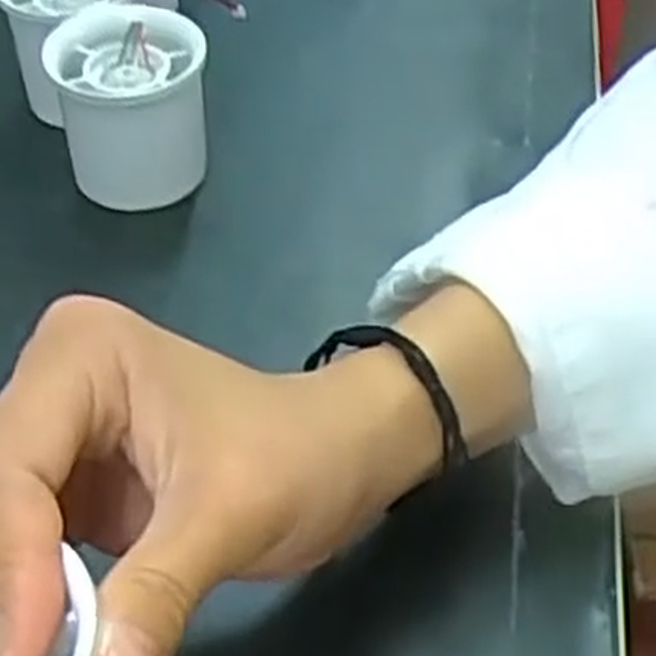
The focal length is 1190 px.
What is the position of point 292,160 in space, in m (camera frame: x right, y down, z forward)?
(-0.014, -0.066, 0.478)

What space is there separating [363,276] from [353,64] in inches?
5.92

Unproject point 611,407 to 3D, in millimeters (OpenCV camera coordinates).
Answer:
(75, 21, 317)

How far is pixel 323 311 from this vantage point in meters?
0.406

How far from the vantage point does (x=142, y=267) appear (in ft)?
1.398

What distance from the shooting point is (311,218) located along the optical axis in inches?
17.75

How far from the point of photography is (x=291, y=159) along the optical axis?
0.479 m

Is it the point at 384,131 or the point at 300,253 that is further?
the point at 384,131

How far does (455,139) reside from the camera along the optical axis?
48.9cm

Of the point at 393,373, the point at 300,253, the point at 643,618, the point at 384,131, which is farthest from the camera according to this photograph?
the point at 643,618

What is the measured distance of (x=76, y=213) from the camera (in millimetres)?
448

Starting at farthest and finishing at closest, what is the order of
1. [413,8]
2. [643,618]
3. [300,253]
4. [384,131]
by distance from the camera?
[643,618]
[413,8]
[384,131]
[300,253]

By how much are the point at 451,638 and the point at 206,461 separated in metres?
0.117

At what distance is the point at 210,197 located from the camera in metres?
0.456

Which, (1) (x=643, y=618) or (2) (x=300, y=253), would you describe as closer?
(2) (x=300, y=253)

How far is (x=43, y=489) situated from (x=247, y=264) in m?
0.221

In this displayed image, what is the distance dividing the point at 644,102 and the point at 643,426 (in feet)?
0.387

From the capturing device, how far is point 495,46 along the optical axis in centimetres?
54.2

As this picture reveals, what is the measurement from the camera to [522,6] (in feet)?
1.829

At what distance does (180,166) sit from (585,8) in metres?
0.216

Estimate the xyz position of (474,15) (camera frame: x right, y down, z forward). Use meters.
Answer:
(0.067, -0.142, 0.558)

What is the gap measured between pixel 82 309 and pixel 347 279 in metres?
0.186
